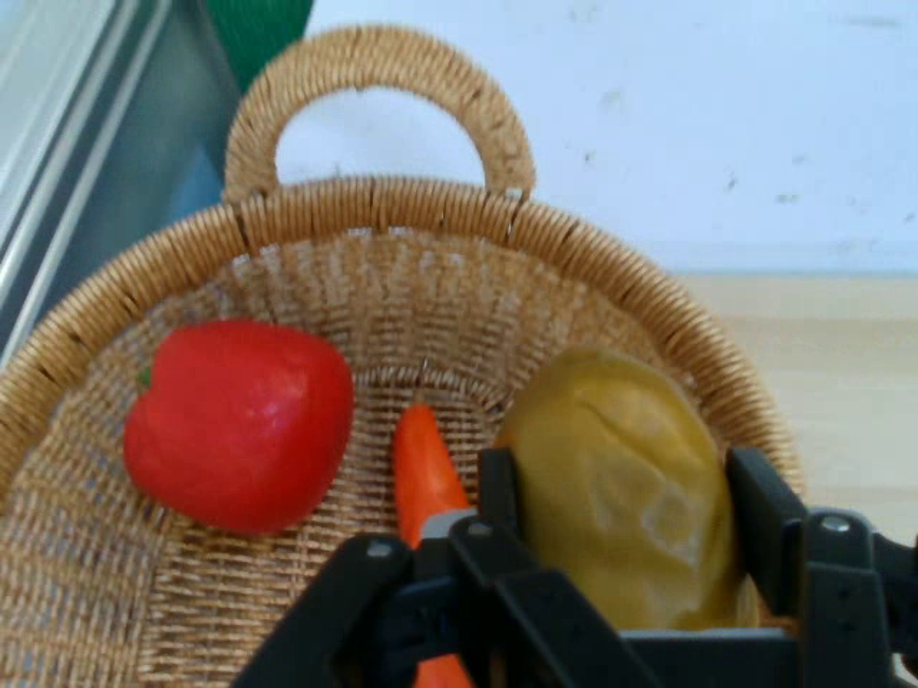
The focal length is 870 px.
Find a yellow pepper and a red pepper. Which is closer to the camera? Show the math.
Yellow pepper: pixel (623, 486), depth ≈ 16.7 cm
Red pepper: pixel (235, 422), depth ≈ 27.8 cm
Comparison: 16.7 < 27.8
Closer to the camera: yellow pepper
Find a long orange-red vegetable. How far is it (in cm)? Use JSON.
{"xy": [420, 475], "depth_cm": 30.4}
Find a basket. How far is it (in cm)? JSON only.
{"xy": [429, 217], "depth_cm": 31.8}
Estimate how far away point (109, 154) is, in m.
0.523
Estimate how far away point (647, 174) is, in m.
0.408
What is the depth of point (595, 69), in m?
0.437
